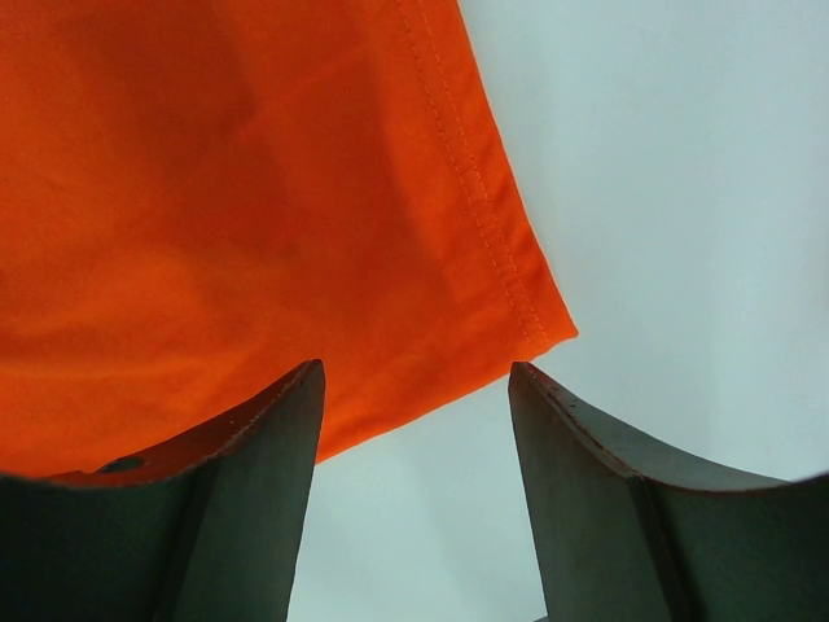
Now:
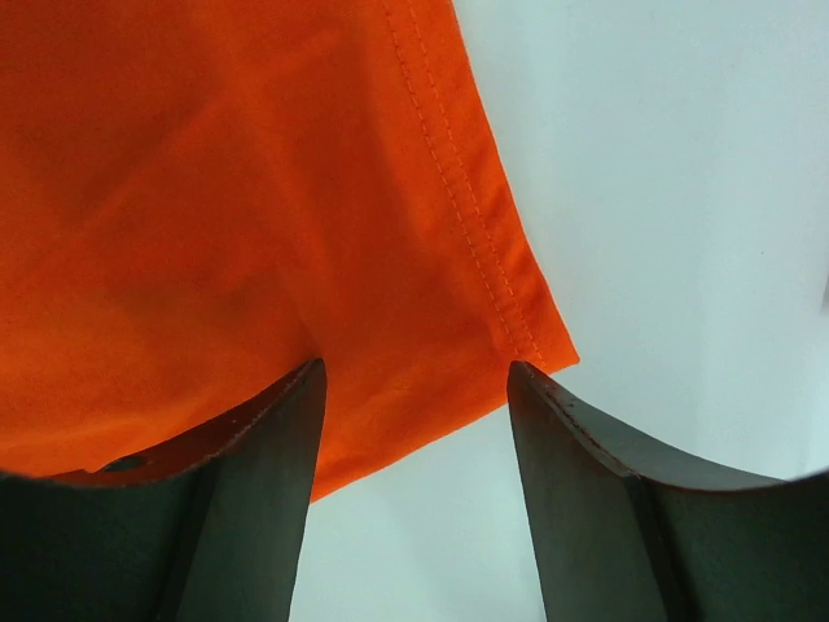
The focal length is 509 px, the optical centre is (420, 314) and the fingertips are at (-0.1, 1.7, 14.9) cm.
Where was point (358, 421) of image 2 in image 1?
[380, 381]
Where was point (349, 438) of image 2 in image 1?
[371, 397]
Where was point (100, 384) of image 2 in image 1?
[171, 329]
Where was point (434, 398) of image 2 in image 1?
[448, 363]
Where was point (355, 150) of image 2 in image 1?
[381, 143]
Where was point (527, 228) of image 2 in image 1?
[532, 213]
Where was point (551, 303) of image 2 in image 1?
[550, 279]
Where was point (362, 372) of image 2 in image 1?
[383, 336]
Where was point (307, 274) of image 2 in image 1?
[338, 245]
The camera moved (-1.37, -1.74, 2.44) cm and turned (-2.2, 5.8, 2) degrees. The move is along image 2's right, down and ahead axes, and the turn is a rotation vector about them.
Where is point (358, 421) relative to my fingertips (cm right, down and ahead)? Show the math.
Match in image 1: (380, 381)
Lens distortion: small
Without the rotation = (380, 381) rotated by (2.2, -5.8, -2) degrees = (330, 364)
Disparity in y = 364 - 421 = -57 px
Pixels from centre = 364 - 314 = 50 px
Depth = (focal length * move down - pixels from centre * move ahead) / disparity = (509 * (-1.74) - 50 * 2.44) / (-57) = (-885.66 - 122) / (-57) = -1007.66 / (-57) = 17.7 cm
Right of the camera = (x - centre x) * depth / focal length = (358 - 420) * 17.7 / 509 = -2.2 cm
Down from the camera = (y - centre y) * depth / focal length = (421 - 314) * 17.7 / 509 = 3.7 cm
Offset = (right, down, depth) - fingertips = (-2.2, 3.7, 17.7) - (-0.1, 1.7, 14.9) = (-2.1, 2.0, 2.8) cm
Between the fingers? no
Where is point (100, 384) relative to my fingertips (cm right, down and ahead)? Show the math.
Match in image 1: (171, 329)
Lens distortion: small
Without the rotation = (171, 329) rotated by (2.2, -5.8, -2) degrees = (104, 320)
Disparity in y = 320 - 384 = -64 px
Pixels from centre = 320 - 314 = 6 px
Depth = (focal length * move down - pixels from centre * move ahead) / disparity = (509 * (-1.74) - 6 * 2.44) / (-64) = (-885.66 - 14.64) / (-64) = -900.3 / (-64) = 14.1 cm
Right of the camera = (x - centre x) * depth / focal length = (100 - 420) * 14.1 / 509 = -8.9 cm
Down from the camera = (y - centre y) * depth / focal length = (384 - 314) * 14.1 / 509 = 1.9 cm
Offset = (right, down, depth) - fingertips = (-8.9, 1.9, 14.1) - (-0.1, 1.7, 14.9) = (-8.8, 0.2, -0.8) cm
Between the fingers? no
